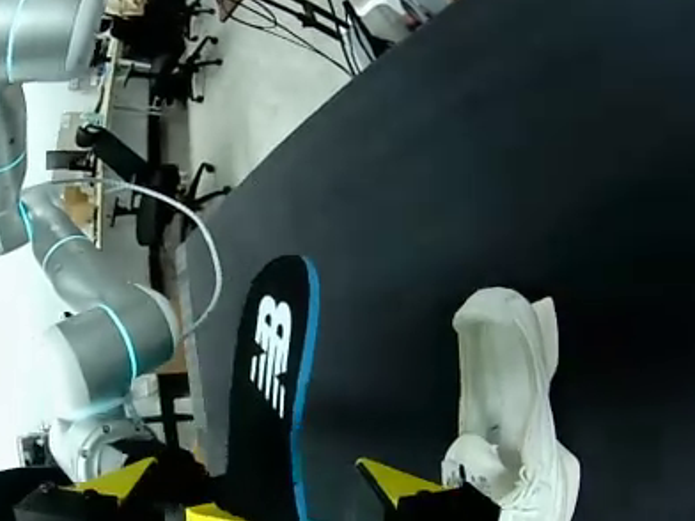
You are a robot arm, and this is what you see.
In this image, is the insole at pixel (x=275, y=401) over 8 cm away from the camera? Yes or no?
yes
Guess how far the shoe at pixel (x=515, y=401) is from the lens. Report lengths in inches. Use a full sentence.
The distance from the camera to the shoe at pixel (x=515, y=401) is 11.2 in.
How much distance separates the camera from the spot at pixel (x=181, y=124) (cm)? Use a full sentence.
Along the camera's viewing axis, the spot at pixel (x=181, y=124) is 315.2 cm out.
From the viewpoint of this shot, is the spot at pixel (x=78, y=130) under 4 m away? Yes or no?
yes
